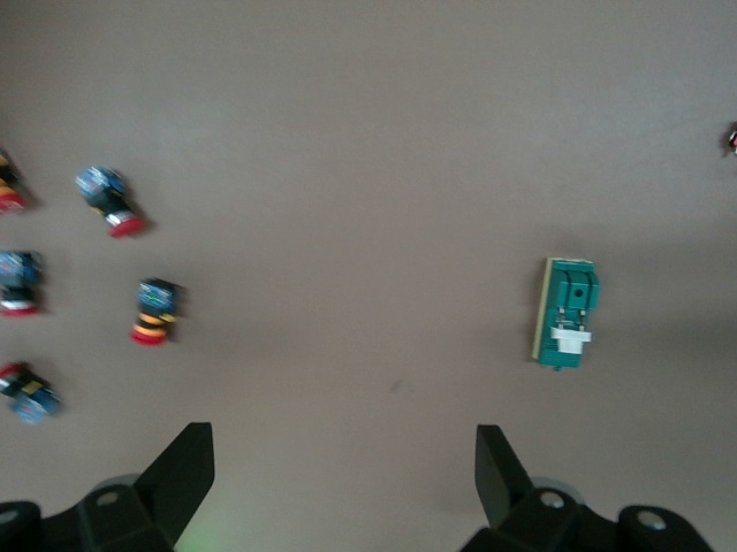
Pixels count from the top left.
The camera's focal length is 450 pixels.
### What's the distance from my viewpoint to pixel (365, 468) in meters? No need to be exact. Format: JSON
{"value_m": 0.57}

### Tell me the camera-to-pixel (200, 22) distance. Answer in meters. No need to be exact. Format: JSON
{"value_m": 0.48}

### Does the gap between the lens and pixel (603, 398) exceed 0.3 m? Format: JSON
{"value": true}

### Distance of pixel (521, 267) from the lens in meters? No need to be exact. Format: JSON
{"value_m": 0.51}

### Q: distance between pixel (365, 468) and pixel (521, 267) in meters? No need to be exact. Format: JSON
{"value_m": 0.32}

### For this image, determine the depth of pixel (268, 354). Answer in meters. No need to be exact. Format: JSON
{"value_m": 0.55}

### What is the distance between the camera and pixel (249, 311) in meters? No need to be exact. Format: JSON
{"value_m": 0.54}

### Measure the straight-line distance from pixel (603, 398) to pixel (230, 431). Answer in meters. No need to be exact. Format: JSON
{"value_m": 0.47}

